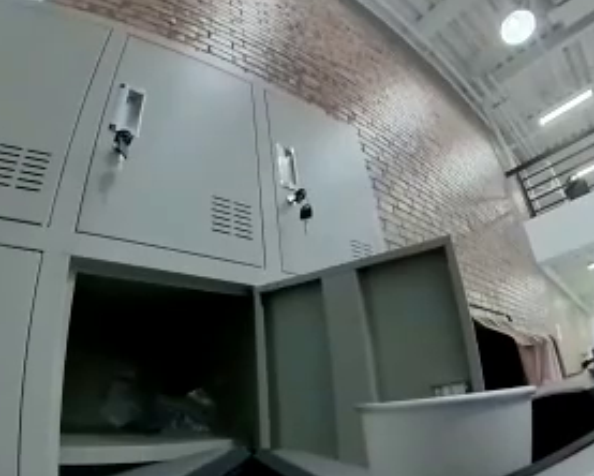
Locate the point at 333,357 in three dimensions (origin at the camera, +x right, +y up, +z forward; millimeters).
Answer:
(45, -137, 360)

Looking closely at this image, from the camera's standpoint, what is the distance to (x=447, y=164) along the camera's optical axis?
2698mm

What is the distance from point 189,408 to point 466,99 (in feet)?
18.404

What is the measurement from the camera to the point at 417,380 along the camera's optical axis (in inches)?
12.66

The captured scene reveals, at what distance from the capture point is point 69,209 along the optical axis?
0.320m

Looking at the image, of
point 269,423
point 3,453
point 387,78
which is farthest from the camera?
point 387,78

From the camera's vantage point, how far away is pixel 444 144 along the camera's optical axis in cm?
291.4

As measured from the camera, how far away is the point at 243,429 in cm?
38.4

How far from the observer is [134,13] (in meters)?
1.145

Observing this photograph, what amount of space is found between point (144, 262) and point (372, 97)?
222.9cm

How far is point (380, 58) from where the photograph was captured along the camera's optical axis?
9.167 feet

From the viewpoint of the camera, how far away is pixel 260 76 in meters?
1.470

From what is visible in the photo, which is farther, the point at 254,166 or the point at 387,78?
the point at 387,78

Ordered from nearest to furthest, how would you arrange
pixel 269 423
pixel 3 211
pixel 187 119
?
pixel 3 211 < pixel 269 423 < pixel 187 119

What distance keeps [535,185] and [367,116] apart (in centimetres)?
384.4

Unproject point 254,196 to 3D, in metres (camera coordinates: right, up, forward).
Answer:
(-0.068, 0.068, 0.520)

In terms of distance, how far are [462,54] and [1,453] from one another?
18.285 feet

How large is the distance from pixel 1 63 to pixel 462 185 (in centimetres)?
305.4

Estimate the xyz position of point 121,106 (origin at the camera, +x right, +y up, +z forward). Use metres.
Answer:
(-0.252, 0.205, 0.427)

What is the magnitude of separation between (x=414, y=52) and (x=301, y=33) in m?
2.673

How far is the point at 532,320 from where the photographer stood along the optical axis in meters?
2.953

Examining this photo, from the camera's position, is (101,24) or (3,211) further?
(101,24)

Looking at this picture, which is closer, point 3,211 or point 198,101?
point 3,211
